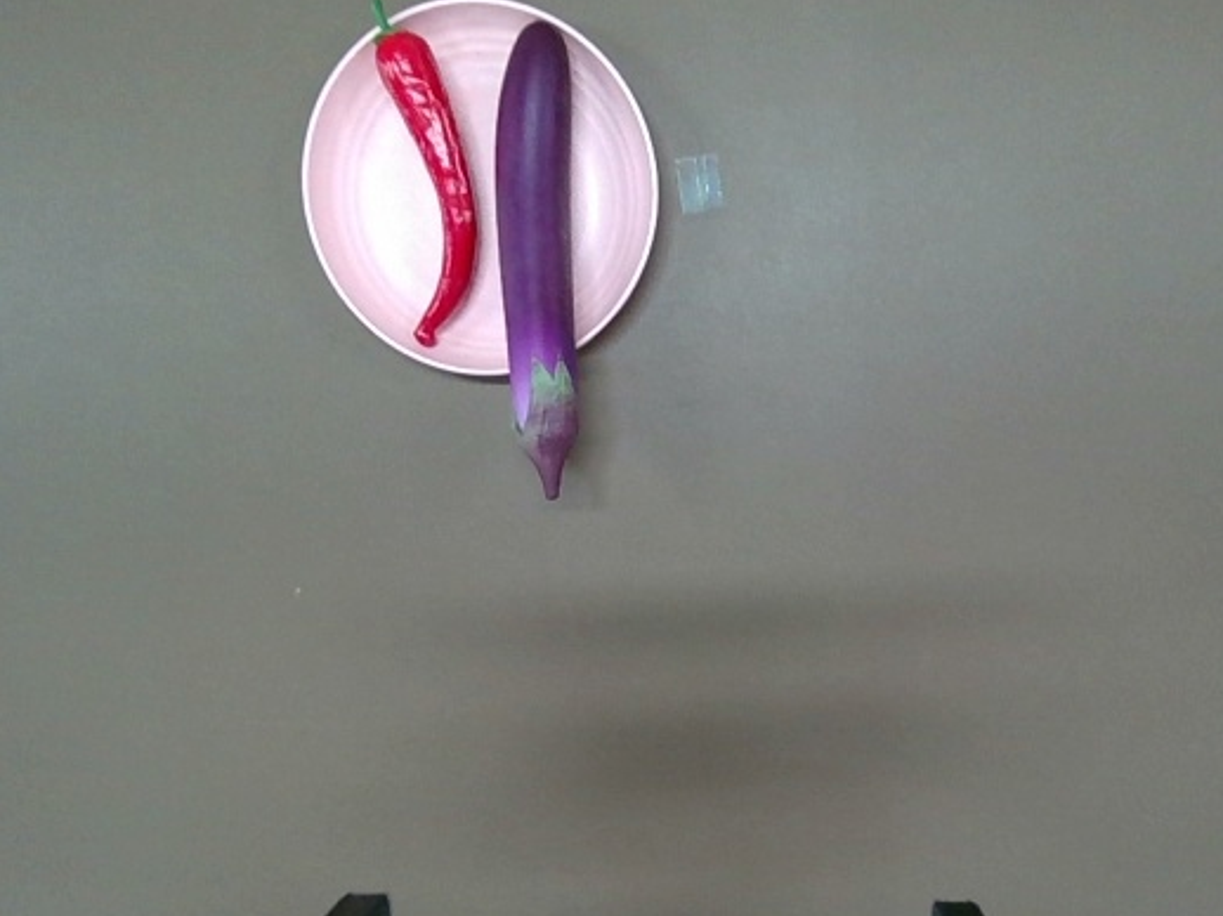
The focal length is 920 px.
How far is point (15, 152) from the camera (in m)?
0.529
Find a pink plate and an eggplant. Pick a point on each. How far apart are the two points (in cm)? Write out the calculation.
Pink plate: pixel (371, 201), depth ≈ 52.3 cm
Eggplant: pixel (534, 131), depth ≈ 47.7 cm
Difference in the image plane ≈ 10.5 cm
Depth difference = 52.3 - 47.7 = 4.6 cm
Distance = √(difference in the image plane² + depth difference²) = √(10.5² + 4.6²) = 11.5 cm
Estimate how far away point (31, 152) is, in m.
0.529
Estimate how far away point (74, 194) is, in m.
0.533
